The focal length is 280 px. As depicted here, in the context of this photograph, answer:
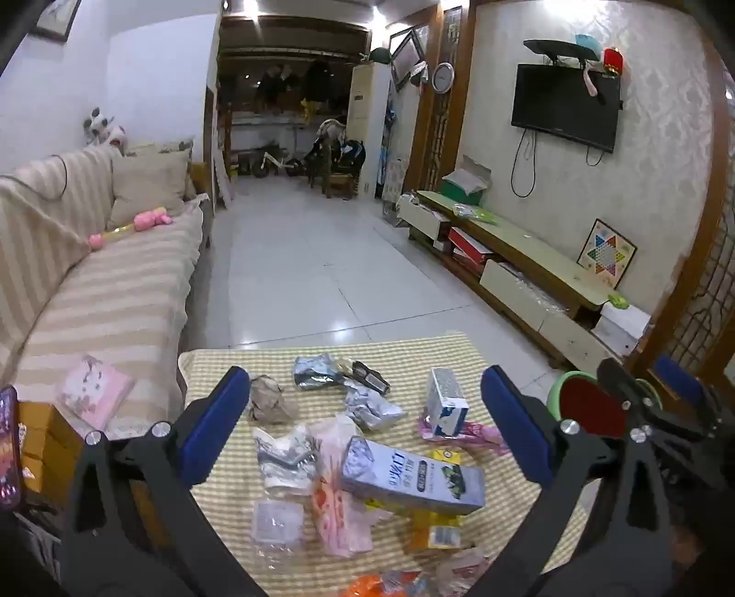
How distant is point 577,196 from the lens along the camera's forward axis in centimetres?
121.9

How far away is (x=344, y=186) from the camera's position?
3088mm

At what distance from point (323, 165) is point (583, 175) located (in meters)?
2.651

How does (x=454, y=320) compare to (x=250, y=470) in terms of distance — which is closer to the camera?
(x=250, y=470)

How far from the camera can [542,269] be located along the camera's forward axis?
1160mm

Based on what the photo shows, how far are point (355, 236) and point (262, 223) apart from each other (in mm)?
799

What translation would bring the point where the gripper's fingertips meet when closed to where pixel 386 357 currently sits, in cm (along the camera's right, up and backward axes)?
(3.7, -8.7, -36.3)

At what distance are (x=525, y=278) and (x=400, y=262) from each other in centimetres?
82.8

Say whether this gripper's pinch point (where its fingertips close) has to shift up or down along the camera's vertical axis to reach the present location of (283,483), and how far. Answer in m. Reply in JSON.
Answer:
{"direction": "down", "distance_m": 0.145}

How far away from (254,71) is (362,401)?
14.761 feet

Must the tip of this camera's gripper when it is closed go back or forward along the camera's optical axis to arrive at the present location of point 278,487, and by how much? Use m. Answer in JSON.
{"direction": "forward", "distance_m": 0.083}

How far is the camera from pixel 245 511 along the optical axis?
227 mm

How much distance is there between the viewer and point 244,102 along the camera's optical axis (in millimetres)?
3212

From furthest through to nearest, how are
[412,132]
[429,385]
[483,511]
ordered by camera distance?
[412,132] > [429,385] > [483,511]

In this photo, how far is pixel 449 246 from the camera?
179.9cm

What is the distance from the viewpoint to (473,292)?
1646 millimetres

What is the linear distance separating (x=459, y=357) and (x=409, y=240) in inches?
70.99

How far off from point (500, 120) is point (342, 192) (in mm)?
1977

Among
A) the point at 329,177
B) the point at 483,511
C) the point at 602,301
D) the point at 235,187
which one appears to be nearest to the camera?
the point at 483,511

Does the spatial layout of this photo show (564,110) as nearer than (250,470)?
No

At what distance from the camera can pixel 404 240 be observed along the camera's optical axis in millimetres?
2220

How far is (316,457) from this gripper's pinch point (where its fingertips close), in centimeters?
20.0

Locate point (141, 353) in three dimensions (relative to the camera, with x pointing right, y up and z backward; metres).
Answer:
(-0.482, -0.139, -0.454)

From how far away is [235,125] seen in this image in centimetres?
348.2

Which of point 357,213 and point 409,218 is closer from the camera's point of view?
point 409,218

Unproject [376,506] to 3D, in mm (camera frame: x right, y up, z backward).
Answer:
(11, -243, -246)

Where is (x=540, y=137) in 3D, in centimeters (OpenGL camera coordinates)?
(109.9, 95.1, -134.7)
